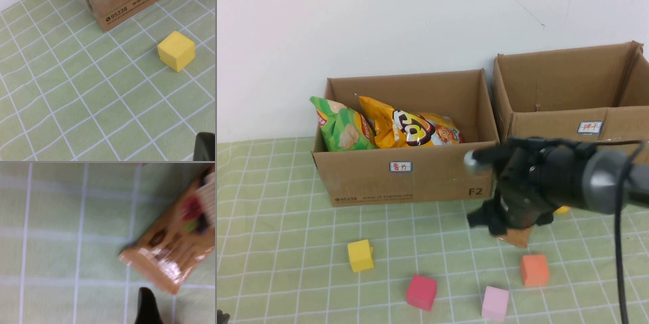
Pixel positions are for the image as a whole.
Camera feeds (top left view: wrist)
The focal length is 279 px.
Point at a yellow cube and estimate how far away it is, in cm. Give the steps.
Position in the image: (176, 50)
Edge pixels: (165, 38), (188, 63)
Apparent size = sqrt((188 - 165)^2 + (63 - 38)^2) = 34 px
Actual size: about 4.9 cm
Distance from the camera = focal length * actual size / apparent size = 279 * 4.9 / 34 = 40.2 cm
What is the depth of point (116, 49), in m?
0.46
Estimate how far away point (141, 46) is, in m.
0.45
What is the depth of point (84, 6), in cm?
53.2
